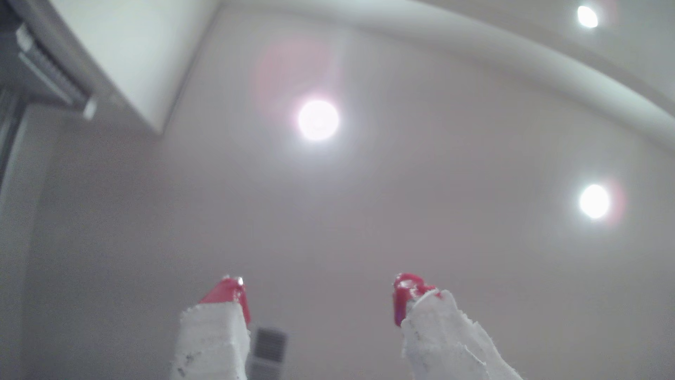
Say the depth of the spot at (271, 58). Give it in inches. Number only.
27.3
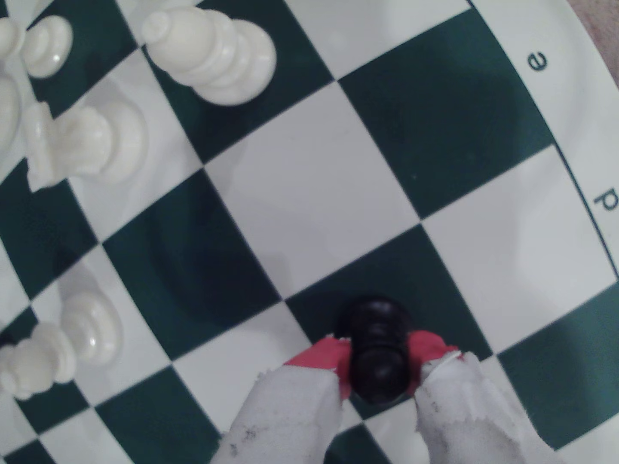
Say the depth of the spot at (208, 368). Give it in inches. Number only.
5.2
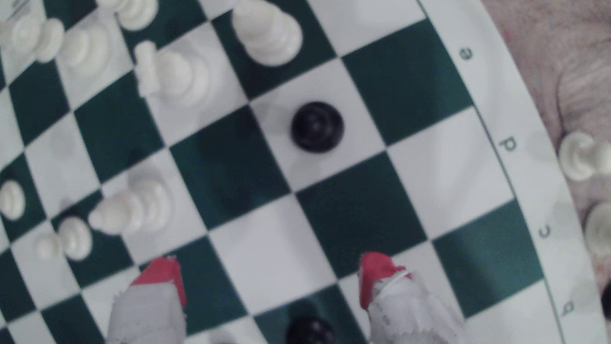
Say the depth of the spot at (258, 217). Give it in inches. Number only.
6.8
